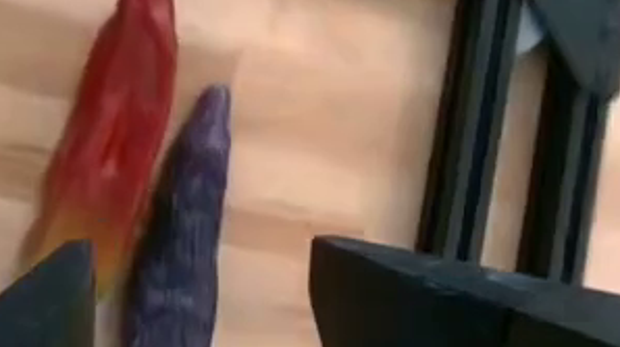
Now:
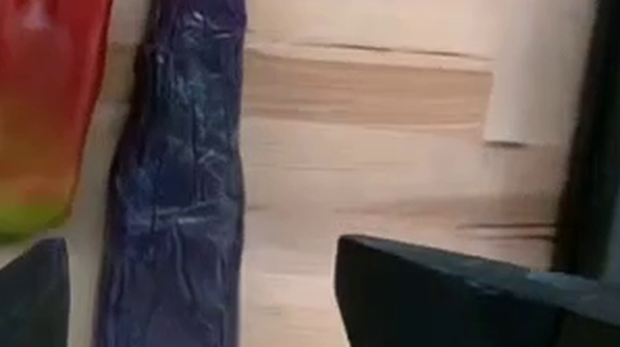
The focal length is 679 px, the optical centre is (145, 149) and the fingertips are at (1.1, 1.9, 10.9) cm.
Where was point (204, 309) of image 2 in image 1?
out of view
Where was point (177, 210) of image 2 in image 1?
[181, 292]
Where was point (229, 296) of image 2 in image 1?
out of view
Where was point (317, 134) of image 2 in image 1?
[260, 259]
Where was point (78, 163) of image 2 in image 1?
[121, 261]
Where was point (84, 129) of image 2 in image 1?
[127, 241]
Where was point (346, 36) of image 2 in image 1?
[280, 199]
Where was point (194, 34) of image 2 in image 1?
[196, 189]
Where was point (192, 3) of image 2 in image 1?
[196, 170]
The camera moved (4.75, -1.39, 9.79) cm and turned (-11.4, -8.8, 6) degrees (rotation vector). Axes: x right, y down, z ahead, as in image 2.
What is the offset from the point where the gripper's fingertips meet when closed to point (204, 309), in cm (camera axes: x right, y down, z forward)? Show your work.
In image 1: out of view, so can't triangulate
Estimated depth ≈ 15.8 cm
Right of the camera = (x - centre x) * depth / focal length = (204 - 145) * 15.8 / 679 = 1.4 cm
Down from the camera = (y - centre y) * depth / focal length = (309 - 149) * 15.8 / 679 = 3.7 cm
Offset = (right, down, depth) - fingertips = (1.4, 3.7, 15.8) - (1.1, 1.9, 10.9) = (0.3, 1.8, 4.9) cm
Is that point where the fingertips would close? no
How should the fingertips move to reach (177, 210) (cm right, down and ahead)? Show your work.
In image 1: (181, 292)
Lens distortion: small
Without the rotation = (181, 292) rotated by (11.4, 8.8, -6) degrees = (293, 146)
Disparity in x = 293 - 177 = 116 px
Pixels from centre = 293 - 145 = 148 px
Depth = (focal length * move right - pixels from centre * move ahead) / disparity = (679 * 4.75 - 148 * 9.79) / 116 = (3225.25 - 1448.92) / 116 = 1776.33 / 116 = 15.3 cm
Right of the camera = (x - centre x) * depth / focal length = (177 - 145) * 15.3 / 679 = 0.7 cm
Down from the camera = (y - centre y) * depth / focal length = (210 - 149) * 15.3 / 679 = 1.4 cm
Offset = (right, down, depth) - fingertips = (0.7, 1.4, 15.3) - (1.1, 1.9, 10.9) = (-0.4, -0.5, 4.4) cm
Is that point where the fingertips would close? no
